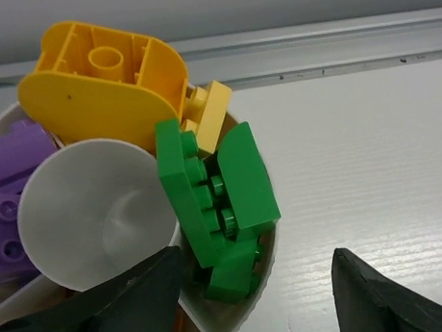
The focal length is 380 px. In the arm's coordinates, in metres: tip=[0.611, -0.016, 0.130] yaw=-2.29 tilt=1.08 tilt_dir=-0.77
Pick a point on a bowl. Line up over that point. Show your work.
Bowl: at (234, 325)
Spot straight below the gripper: (252, 259)
Error right in the picture ≈ -0.008 m
Error up in the picture ≈ -0.030 m
Picture right, in the arm's axes = (cos(yaw), sin(yaw)) = (cos(-2.29), sin(-2.29)) = (-0.659, -0.752)
Picture up, in the arm's axes = (-sin(yaw), cos(yaw)) = (0.752, -0.659)
Move = error right × picture right + error up × picture up = -0.008 × (-0.659, -0.752) + (-0.030) × (0.752, -0.659) = (-0.017, 0.026) m
Target = tip + move = (0.611, -0.016) + (-0.017, 0.026) = (0.594, 0.010) m
Distance to move = √((-0.017)² + 0.026²) = 0.031 m
Lined up to begin with (within 0.02 m)? 0.031 ≥ 0.02, so no
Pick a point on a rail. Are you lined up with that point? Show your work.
Rail: at (363, 41)
Spot straight below the gripper: (252, 259)
Error right in the picture ≈ 0.097 m
Error up in the picture ≈ 0.191 m
Picture right, in the arm's axes = (cos(yaw), sin(yaw)) = (cos(-2.29), sin(-2.29)) = (-0.659, -0.752)
Picture up, in the arm's axes = (-sin(yaw), cos(yaw)) = (0.752, -0.659)
Move = error right × picture right + error up × picture up = 0.097 × (-0.659, -0.752) + 0.191 × (0.752, -0.659) = (0.080, -0.199) m
Target = tip + move = (0.611, -0.016) + (0.080, -0.199) = (0.691, -0.215) m
Distance to move = √(0.080² + (-0.199)²) = 0.214 m
Lined up (within 0.02 m)? 0.214 ≥ 0.02, so no
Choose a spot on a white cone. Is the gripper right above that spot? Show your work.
White cone: at (94, 218)
Spot straight below the gripper: (252, 259)
Error right in the picture ≈ -0.071 m
Error up in the picture ≈ 0.017 m
Picture right, in the arm's axes = (cos(yaw), sin(yaw)) = (cos(-2.29), sin(-2.29)) = (-0.659, -0.752)
Picture up, in the arm's axes = (-sin(yaw), cos(yaw)) = (0.752, -0.659)
Move = error right × picture right + error up × picture up = -0.071 × (-0.659, -0.752) + 0.017 × (0.752, -0.659) = (0.060, 0.042) m
Target = tip + move = (0.611, -0.016) + (0.060, 0.042) = (0.671, 0.026) m
Distance to move = √(0.060² + 0.042²) = 0.073 m
Lined up (within 0.02 m)? 0.073 ≥ 0.02, so no
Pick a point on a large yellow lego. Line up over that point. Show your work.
Large yellow lego: at (104, 78)
Spot straight below the gripper: (252, 259)
Error right in the picture ≈ -0.060 m
Error up in the picture ≈ 0.067 m
Picture right, in the arm's axes = (cos(yaw), sin(yaw)) = (cos(-2.29), sin(-2.29)) = (-0.659, -0.752)
Picture up, in the arm's axes = (-sin(yaw), cos(yaw)) = (0.752, -0.659)
Move = error right × picture right + error up × picture up = -0.060 × (-0.659, -0.752) + 0.067 × (0.752, -0.659) = (0.090, 0.001) m
Target = tip + move = (0.611, -0.016) + (0.090, 0.001) = (0.701, -0.015) m
Distance to move = √(0.090² + 0.001²) = 0.090 m
Lined up to begin with (within 0.02 m)? 0.090 ≥ 0.02, so no
